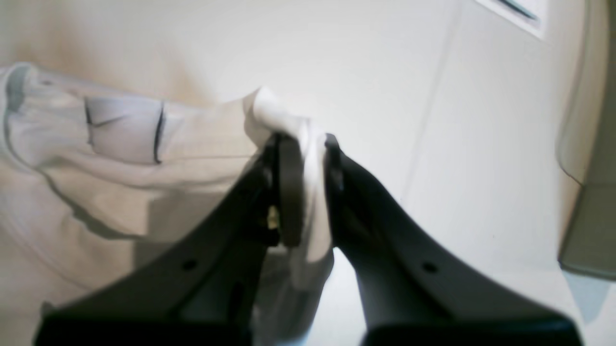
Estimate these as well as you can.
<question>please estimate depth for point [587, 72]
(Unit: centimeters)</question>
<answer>It's about 32.9 cm away.</answer>
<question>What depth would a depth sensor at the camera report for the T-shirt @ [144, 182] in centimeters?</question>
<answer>Its depth is about 17.6 cm.</answer>
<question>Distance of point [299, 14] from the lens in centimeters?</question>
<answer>I'd say 24.1 cm.</answer>
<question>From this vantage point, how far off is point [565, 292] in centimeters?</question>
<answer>Maybe 30.6 cm.</answer>
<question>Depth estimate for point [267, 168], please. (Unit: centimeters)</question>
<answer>9.5 cm or so.</answer>
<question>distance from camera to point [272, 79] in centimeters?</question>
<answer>It's 23.2 cm away.</answer>
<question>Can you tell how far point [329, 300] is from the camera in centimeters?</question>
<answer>Roughly 23.5 cm.</answer>
